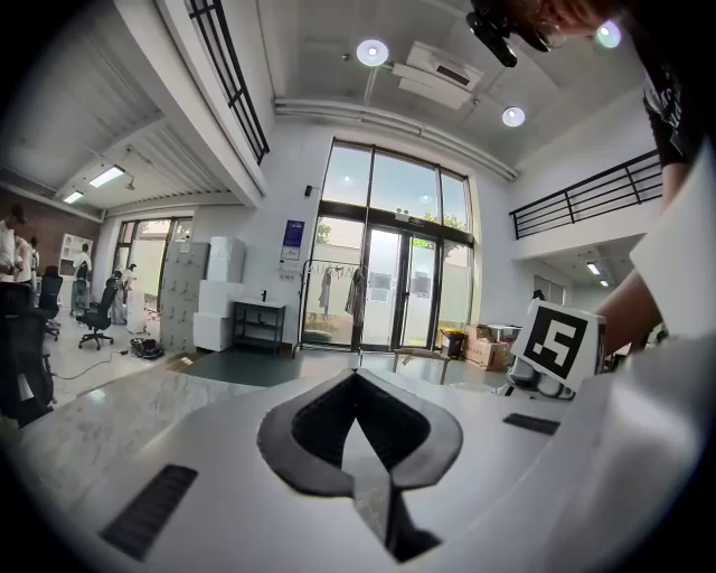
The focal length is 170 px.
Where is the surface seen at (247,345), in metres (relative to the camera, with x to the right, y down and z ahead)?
(-1.684, 0.914, 2.371)

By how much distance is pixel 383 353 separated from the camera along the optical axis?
2.96 m

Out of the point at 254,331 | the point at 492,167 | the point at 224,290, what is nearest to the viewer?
the point at 224,290

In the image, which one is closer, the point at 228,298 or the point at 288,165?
the point at 228,298

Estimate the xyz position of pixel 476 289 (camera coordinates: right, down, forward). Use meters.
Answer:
(2.631, 0.028, 3.176)

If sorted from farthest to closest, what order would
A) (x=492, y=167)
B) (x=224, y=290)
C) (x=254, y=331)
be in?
(x=492, y=167) > (x=254, y=331) > (x=224, y=290)

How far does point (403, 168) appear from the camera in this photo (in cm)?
317.6

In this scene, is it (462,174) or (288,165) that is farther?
(462,174)

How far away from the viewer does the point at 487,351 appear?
2.30m

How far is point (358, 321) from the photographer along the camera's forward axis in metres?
2.35

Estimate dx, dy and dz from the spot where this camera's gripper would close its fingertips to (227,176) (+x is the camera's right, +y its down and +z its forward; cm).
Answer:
(-157.4, -144.9, 147.8)

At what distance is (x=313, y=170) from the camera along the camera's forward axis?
8.684 feet

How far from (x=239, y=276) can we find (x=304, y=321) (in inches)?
50.51

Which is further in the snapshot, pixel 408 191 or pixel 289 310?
pixel 408 191

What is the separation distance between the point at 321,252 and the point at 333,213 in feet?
2.50

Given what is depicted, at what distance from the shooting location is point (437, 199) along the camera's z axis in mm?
3253

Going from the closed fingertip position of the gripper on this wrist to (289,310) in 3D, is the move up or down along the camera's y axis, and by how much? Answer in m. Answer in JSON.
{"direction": "down", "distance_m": 0.296}

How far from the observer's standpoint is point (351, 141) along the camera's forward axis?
3009mm

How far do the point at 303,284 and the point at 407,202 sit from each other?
259.8 cm

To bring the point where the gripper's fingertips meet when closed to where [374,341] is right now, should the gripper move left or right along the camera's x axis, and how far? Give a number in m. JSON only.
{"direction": "right", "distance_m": 0.367}

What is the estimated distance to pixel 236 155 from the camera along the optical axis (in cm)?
152.6

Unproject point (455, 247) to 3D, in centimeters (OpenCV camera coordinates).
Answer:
(222.3, -87.4, 330.1)

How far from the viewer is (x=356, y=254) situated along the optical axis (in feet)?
9.78

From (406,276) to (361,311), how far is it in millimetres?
1272

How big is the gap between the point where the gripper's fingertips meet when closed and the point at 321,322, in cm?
283.3

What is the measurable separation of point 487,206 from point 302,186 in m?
4.08

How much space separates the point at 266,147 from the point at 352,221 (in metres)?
2.19
